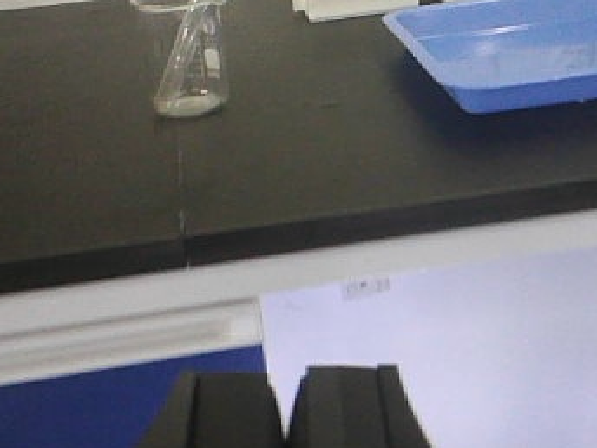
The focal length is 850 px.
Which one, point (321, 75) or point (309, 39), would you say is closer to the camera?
point (321, 75)

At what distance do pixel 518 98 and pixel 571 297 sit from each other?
1.554ft

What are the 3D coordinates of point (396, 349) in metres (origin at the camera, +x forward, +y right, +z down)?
(1.064, 0.123, 0.157)

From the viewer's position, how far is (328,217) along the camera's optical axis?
0.553 m

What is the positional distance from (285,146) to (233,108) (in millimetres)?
108

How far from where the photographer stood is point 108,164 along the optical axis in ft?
2.164

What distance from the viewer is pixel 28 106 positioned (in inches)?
31.36

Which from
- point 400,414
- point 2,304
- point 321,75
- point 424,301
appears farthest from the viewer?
point 424,301

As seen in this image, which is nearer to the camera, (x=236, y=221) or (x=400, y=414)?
(x=400, y=414)

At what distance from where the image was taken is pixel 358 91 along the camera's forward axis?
0.758 metres

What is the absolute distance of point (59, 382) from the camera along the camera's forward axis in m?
0.603

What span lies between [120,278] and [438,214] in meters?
0.211

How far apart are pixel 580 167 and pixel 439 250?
0.110 meters

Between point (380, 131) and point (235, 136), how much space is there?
0.385 ft

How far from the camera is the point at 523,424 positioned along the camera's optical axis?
1.146 meters

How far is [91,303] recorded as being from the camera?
56.6 centimetres

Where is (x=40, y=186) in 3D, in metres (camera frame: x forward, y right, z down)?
(0.633, -0.190, -0.027)

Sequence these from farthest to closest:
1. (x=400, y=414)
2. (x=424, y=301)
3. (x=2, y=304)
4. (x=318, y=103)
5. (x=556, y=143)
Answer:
(x=424, y=301) > (x=318, y=103) > (x=556, y=143) > (x=2, y=304) > (x=400, y=414)

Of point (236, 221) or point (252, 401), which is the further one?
point (236, 221)

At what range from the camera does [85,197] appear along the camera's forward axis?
0.610 meters

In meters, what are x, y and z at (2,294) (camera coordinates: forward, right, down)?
(0.549, -0.189, 0.045)

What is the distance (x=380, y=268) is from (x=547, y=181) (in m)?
0.124

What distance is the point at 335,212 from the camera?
55.5cm
